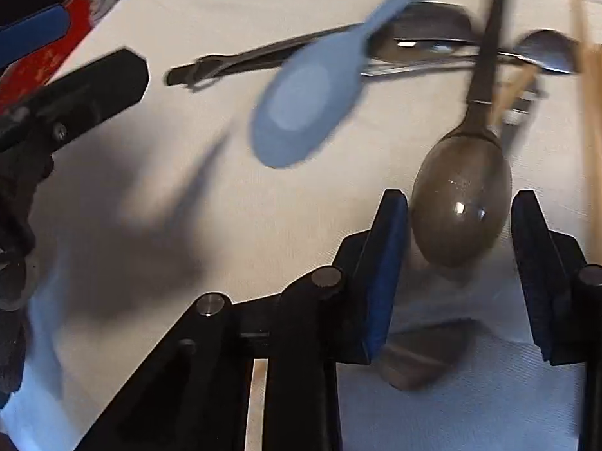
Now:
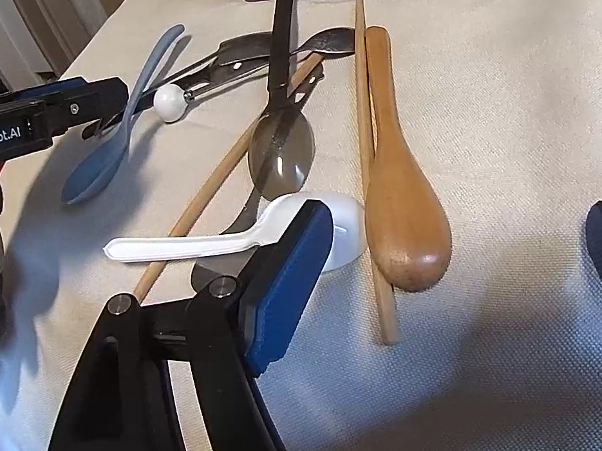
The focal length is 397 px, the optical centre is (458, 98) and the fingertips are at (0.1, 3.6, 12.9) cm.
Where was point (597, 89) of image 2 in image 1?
out of view
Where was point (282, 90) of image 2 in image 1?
[484, 108]
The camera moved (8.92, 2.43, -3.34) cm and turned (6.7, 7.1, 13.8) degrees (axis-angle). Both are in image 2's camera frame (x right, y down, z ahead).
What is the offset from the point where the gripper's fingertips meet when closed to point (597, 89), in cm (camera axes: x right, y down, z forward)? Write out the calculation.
Match in image 1: out of view, so can't triangulate
Estimated depth ≈ 16.8 cm
Right of the camera ≈ 6.1 cm
Down from the camera ≈ -0.4 cm
Offset = (right, down, depth) - fingertips = (6.1, -0.4, 16.8) - (0.1, 3.6, 12.9) = (6.0, -4.0, 3.9) cm
If I closed now, would that point be between the fingertips? no
